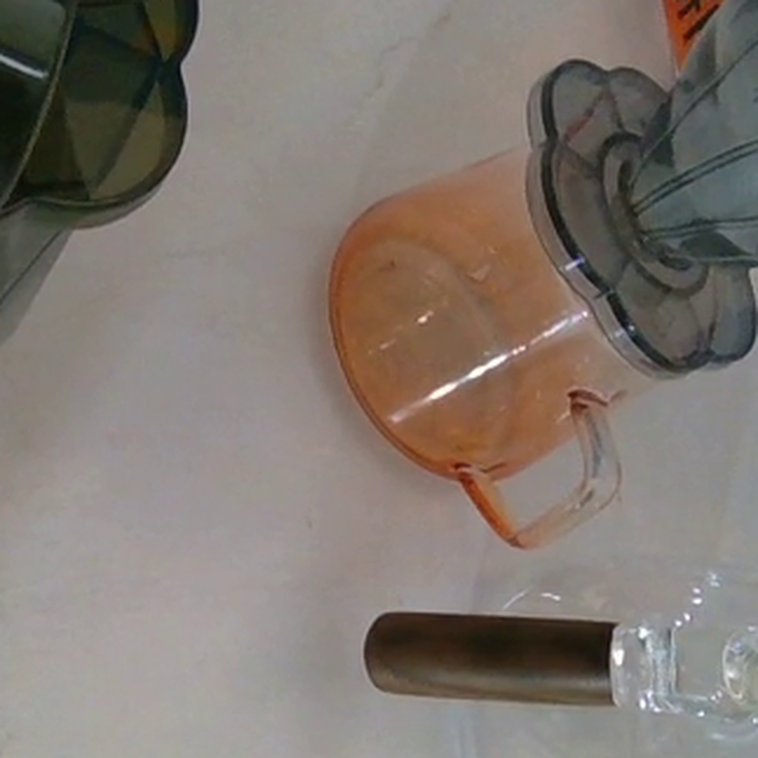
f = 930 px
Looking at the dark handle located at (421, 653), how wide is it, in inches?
My estimate is 0.8 in.
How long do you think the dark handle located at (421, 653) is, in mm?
It comes to about 60 mm.
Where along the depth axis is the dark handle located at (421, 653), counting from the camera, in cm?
The dark handle located at (421, 653) sits about 23.4 cm away.
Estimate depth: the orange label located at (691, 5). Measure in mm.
Roughly 473 mm.
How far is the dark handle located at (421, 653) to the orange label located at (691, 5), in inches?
Looks like 16.6 in.
